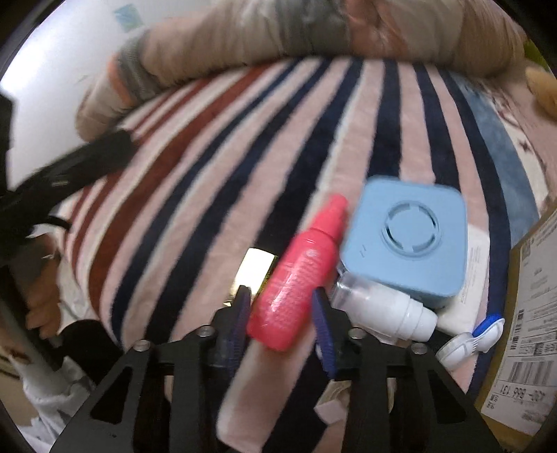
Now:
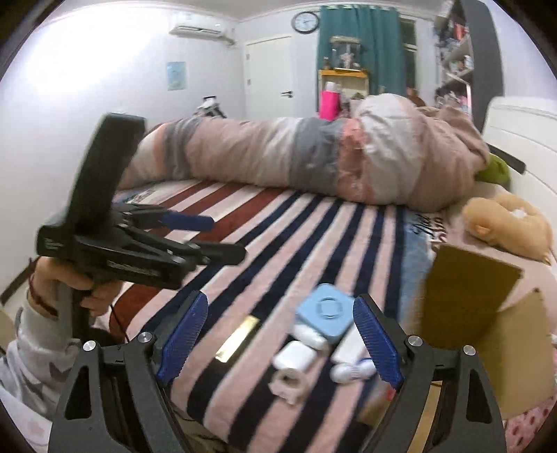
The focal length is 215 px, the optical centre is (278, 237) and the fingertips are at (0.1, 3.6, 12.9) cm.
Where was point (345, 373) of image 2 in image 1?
[466, 353]
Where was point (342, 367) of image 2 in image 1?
[460, 340]
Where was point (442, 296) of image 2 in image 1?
out of view
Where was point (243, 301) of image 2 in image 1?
[239, 219]
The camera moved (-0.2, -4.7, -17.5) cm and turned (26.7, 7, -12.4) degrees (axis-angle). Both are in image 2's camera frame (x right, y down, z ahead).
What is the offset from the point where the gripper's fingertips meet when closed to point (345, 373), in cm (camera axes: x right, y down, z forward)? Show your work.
In image 1: (466, 353)
Lens distortion: too large to triangulate
Depth ≈ 21.7 cm
Right of the camera ≈ 8.2 cm
Down from the camera ≈ 16.7 cm
Offset = (right, down, depth) - fingertips = (8.2, 16.7, 21.7) - (0.1, 3.6, 12.9) = (8.1, 13.1, 8.8) cm
Would closing now pinch that exact spot? no
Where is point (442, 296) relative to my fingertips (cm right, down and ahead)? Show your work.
In image 1: out of view, so can't triangulate
Depth ≈ 20.3 cm
Right of the camera ≈ 20.6 cm
Down from the camera ≈ 7.4 cm
Offset = (right, down, depth) - fingertips = (20.6, 7.4, 20.3) - (0.1, 3.6, 12.9) = (20.5, 3.8, 7.4) cm
Would closing now pinch that exact spot? no
